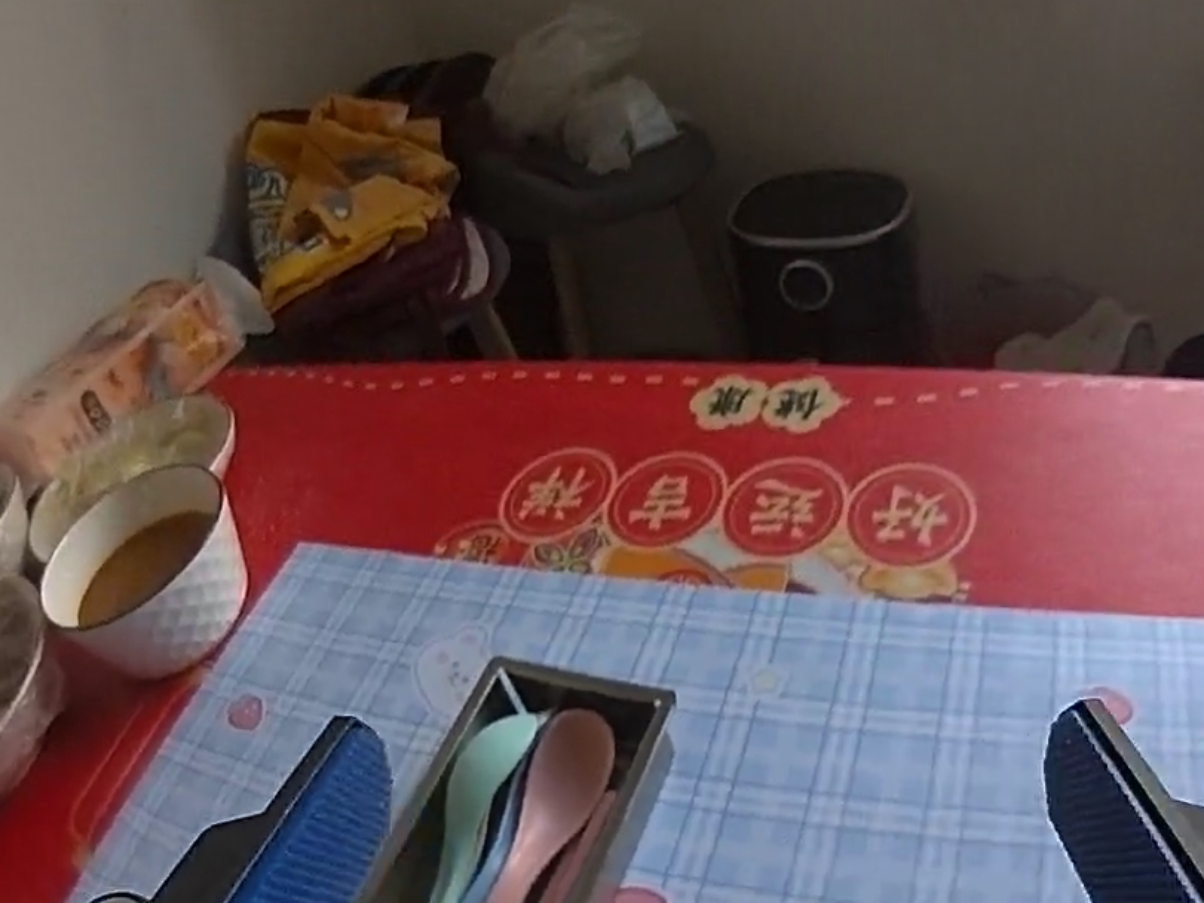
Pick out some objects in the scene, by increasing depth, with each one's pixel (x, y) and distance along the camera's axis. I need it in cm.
1. white paper cup: [198, 609]; 48.1 cm
2. dark stool: [550, 201]; 103.2 cm
3. black trash can: [826, 262]; 107.8 cm

